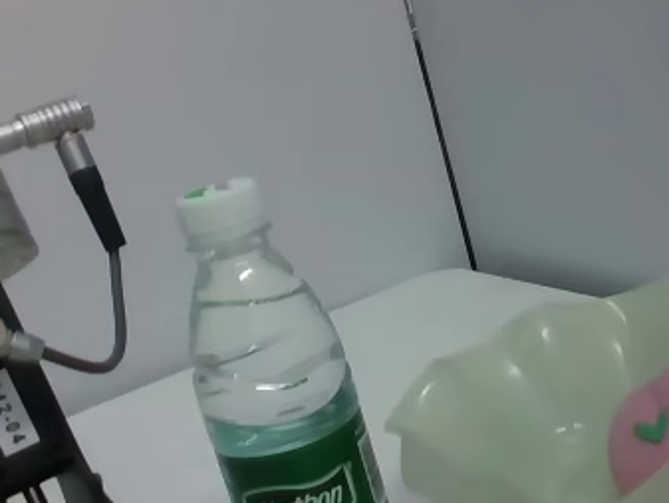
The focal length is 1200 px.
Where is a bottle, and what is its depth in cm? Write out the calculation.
Pixel: (288, 452)
Edges: (208, 430), (354, 386)
Size in the image = √((354 − 208)² + (430 − 386)²) = 152 px
Actual size ≈ 5.8 cm
Distance = focal length × actual size ÷ size in the image = 1200 × 5.8 ÷ 152 = 45.8 cm
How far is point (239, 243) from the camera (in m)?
0.436
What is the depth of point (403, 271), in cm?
94.1
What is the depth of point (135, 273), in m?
0.854
